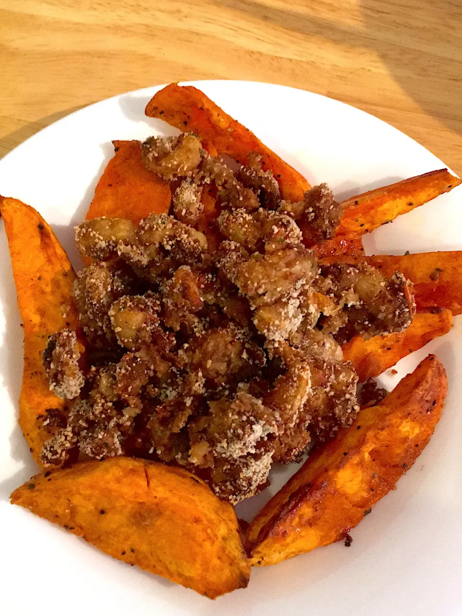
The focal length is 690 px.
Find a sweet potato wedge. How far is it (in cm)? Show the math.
Pixel: (146, 520)
Opposite edges: (35, 476), (248, 561)
Size in the image = √((248 − 35)² + (561 − 476)²) = 229 px
Real size ≈ 9.7 cm
Distance from the camera = focal length × real size / size in the image = 690 × 9.7 / 229 = 29.2 cm
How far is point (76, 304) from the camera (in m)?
0.329
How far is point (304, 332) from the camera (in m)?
0.313
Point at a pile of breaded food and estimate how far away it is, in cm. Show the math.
Pixel: (213, 327)
Opposite edges: (50, 466), (340, 207)
Size in the image = √((340 − 50)² + (466 − 207)²) = 389 px
Real size ≈ 17.5 cm
Distance from the camera = focal length × real size / size in the image = 690 × 17.5 / 389 = 31.0 cm
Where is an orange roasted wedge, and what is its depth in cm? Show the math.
Pixel: (350, 470)
Opposite edges: (254, 564), (446, 379)
Size in the image = √((446 − 254)² + (564 − 379)²) = 267 px
Real size ≈ 11.9 cm
Distance from the camera = focal length × real size / size in the image = 690 × 11.9 / 267 = 30.8 cm
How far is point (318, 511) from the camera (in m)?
0.299
